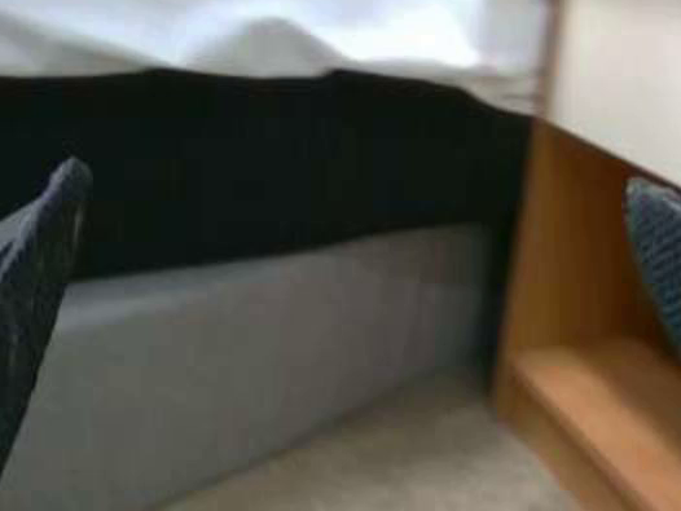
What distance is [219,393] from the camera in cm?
56.5

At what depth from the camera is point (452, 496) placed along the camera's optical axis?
621 millimetres

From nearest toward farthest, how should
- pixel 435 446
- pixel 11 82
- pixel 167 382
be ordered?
1. pixel 11 82
2. pixel 167 382
3. pixel 435 446

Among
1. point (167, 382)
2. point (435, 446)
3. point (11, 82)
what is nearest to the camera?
point (11, 82)

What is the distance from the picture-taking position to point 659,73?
1.642 feet

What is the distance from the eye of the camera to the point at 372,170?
22.86 inches

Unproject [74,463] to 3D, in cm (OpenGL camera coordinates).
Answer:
(-21.4, -12.5, -49.7)

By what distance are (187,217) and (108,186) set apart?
2.64 inches

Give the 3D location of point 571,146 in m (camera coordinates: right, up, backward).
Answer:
(0.233, 0.083, -0.644)

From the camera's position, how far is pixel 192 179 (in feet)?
1.64

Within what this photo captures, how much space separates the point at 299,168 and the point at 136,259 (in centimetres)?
14.9

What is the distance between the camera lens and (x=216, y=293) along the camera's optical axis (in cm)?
53.2

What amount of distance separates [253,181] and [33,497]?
0.26 m

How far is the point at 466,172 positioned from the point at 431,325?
17.0 centimetres

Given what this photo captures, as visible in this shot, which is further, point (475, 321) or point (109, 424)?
point (475, 321)

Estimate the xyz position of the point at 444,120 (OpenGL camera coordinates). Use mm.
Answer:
(96, 96, -593)

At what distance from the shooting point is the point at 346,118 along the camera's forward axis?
546 millimetres

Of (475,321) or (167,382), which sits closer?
(167,382)

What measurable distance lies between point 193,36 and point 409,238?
0.31 meters

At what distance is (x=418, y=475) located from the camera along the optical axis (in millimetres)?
643

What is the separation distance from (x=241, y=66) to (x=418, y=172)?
21.2 centimetres

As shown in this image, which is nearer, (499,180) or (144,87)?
(144,87)

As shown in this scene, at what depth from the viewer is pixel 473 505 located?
2.012 ft
